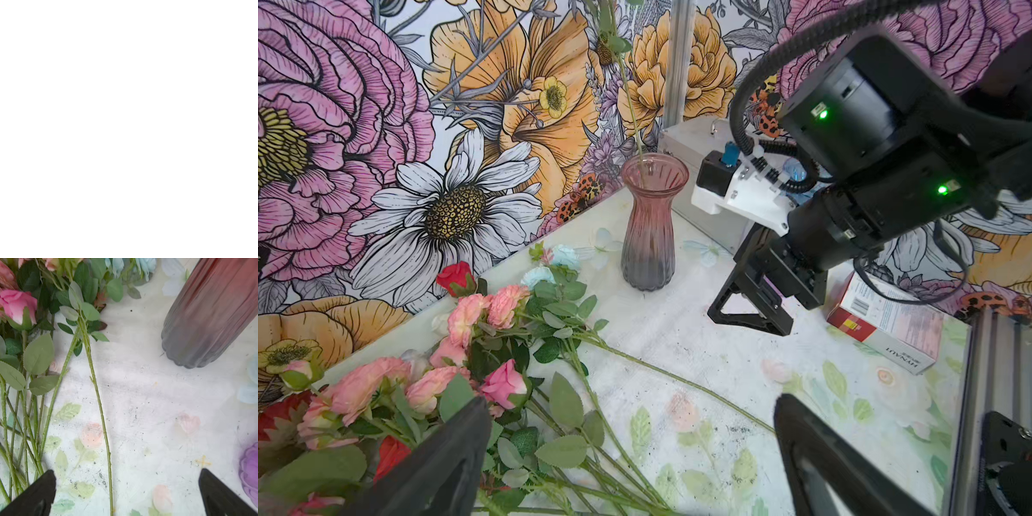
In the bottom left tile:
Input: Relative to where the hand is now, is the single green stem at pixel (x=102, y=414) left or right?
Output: Left.
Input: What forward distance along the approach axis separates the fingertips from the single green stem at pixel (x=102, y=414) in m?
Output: About 0.151 m.
